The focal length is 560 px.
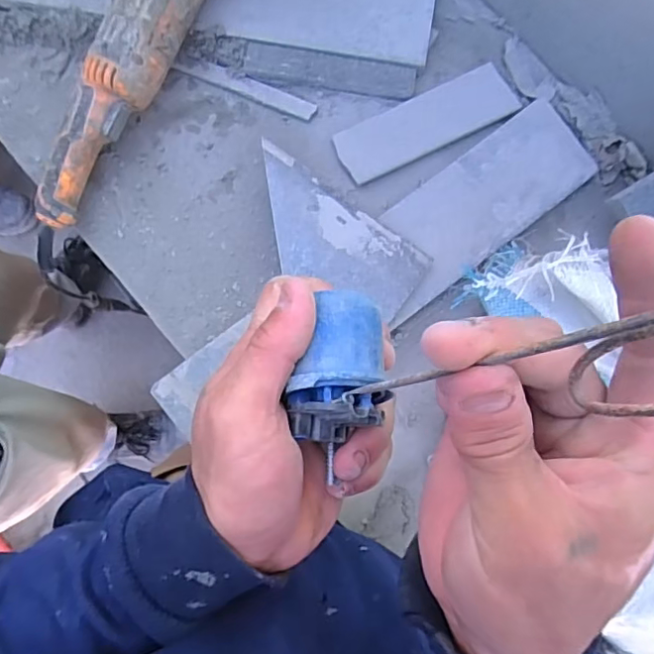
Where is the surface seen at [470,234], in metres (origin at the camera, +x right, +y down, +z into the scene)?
(0.138, -0.089, 0.536)

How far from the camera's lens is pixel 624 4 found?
44.8 cm

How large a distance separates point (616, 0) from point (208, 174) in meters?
0.38

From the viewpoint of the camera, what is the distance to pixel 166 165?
54.8 cm

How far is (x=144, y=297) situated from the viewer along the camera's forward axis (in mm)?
540

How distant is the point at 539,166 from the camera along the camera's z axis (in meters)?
0.54

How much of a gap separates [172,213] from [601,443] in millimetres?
466

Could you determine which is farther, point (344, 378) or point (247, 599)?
point (247, 599)

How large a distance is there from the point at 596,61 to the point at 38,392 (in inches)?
25.74

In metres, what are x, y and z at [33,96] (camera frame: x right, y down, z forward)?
(-0.288, -0.226, 0.545)

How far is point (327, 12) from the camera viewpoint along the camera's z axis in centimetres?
53.9

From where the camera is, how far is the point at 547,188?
21.22 inches

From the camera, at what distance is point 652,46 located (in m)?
0.45

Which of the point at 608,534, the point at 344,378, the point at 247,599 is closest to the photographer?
the point at 608,534

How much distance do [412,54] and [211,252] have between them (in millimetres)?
271

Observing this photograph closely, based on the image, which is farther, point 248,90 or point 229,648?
point 248,90

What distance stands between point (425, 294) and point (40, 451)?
43.6 cm

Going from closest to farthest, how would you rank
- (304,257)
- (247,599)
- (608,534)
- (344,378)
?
(608,534) → (344,378) → (247,599) → (304,257)

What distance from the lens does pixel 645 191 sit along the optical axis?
471 millimetres

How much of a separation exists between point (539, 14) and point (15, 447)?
2.124 feet

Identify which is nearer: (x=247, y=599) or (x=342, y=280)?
(x=247, y=599)

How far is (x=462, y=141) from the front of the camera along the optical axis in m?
0.55

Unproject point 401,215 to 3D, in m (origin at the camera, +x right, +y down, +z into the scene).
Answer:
(0.073, -0.108, 0.540)
